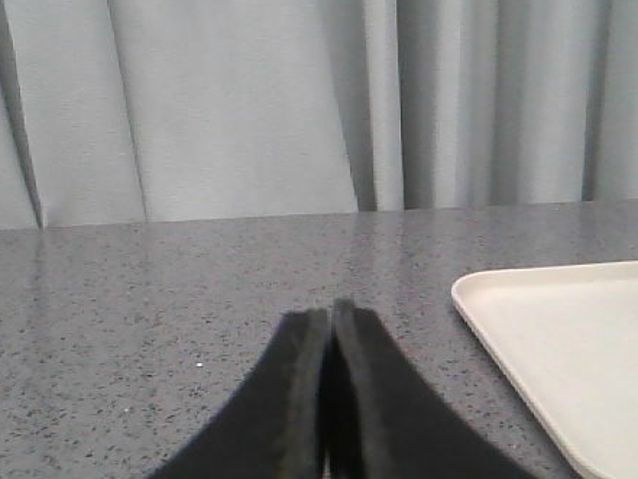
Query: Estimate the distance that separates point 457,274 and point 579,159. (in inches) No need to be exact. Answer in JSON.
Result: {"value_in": 10}
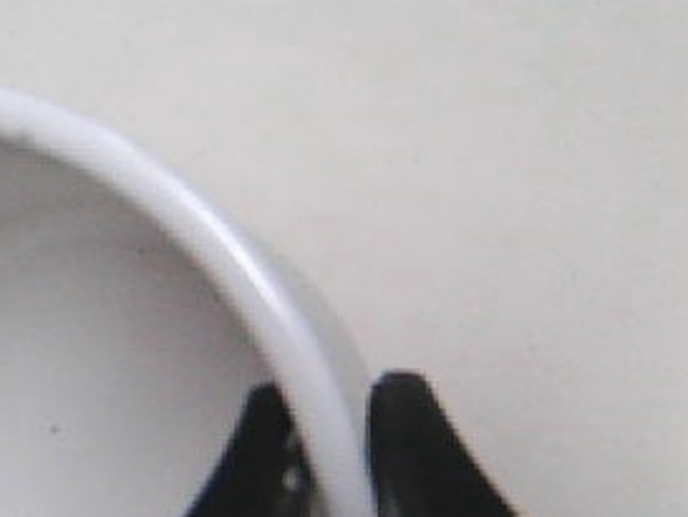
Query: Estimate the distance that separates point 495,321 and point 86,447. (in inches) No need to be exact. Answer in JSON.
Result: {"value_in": 5}
